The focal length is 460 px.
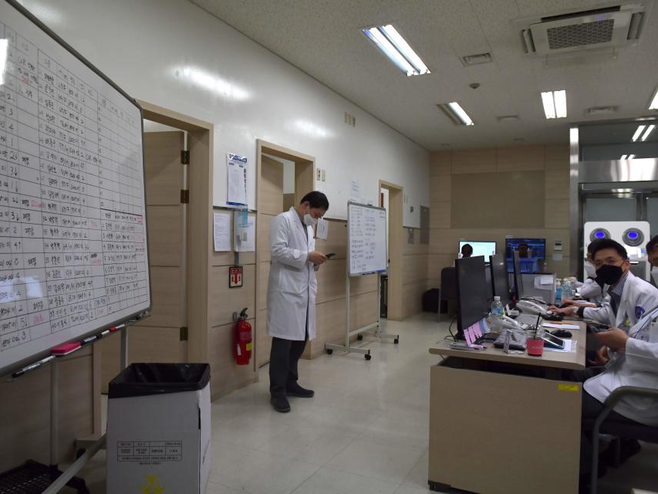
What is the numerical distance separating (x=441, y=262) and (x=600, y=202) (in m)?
2.67

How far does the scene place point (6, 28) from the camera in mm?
1235

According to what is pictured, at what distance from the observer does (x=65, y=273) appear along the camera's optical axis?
4.75ft

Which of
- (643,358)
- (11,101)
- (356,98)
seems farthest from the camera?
(356,98)

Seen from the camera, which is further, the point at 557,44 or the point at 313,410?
the point at 557,44

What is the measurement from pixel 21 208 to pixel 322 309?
3.87 metres

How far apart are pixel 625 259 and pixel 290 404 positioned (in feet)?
8.13

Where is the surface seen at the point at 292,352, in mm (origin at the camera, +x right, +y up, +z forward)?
(-280, -808, 3532)

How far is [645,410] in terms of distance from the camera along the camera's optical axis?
6.48 ft

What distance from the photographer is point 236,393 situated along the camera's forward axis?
3651 mm

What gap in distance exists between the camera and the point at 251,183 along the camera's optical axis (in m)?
3.88

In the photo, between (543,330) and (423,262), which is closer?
(543,330)

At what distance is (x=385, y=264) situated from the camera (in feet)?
18.5

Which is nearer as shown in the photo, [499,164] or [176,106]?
[176,106]

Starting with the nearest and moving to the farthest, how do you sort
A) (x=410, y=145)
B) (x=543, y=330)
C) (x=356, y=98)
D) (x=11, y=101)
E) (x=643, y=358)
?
(x=11, y=101), (x=643, y=358), (x=543, y=330), (x=356, y=98), (x=410, y=145)

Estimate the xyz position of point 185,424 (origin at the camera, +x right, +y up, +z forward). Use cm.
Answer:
(-54, -67, 173)

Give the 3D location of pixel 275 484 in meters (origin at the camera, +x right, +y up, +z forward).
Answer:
(-0.27, -1.19, 2.30)

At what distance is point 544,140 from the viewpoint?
777cm

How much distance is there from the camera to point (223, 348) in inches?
140

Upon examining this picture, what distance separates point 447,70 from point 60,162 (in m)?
4.09

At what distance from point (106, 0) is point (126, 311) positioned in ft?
6.10

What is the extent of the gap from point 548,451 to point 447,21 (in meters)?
3.10

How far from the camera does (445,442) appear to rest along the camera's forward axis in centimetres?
224
